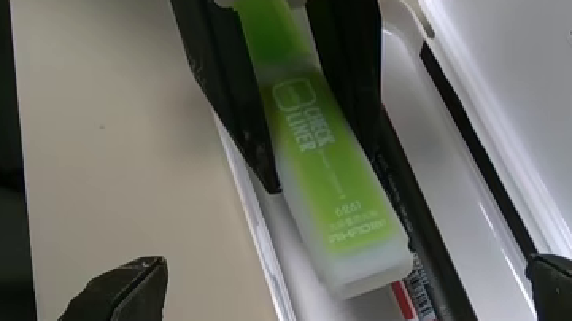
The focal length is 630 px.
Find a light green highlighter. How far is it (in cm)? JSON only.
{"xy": [350, 228], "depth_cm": 16.1}
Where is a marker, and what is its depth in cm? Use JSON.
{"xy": [434, 286], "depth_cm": 19.4}
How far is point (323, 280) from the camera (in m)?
0.166
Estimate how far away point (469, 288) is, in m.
0.208
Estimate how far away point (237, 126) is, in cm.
16.8
